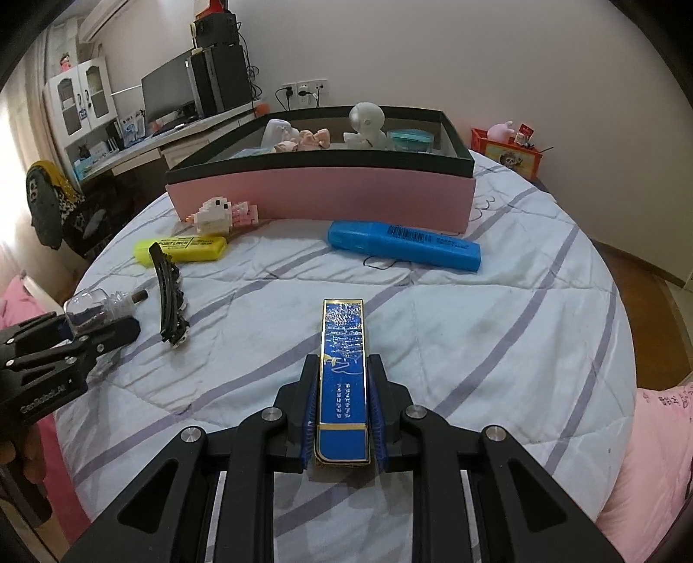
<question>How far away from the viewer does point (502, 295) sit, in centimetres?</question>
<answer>13.7 centimetres.</answer>
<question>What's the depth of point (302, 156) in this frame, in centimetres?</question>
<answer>17.0 centimetres.</answer>
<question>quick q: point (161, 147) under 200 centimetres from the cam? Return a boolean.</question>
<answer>True</answer>
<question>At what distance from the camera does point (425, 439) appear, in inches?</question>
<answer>2.4 inches.</answer>
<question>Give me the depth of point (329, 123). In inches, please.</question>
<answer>13.1 inches.</answer>
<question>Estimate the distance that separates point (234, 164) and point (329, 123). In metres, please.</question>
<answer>0.222 metres.</answer>
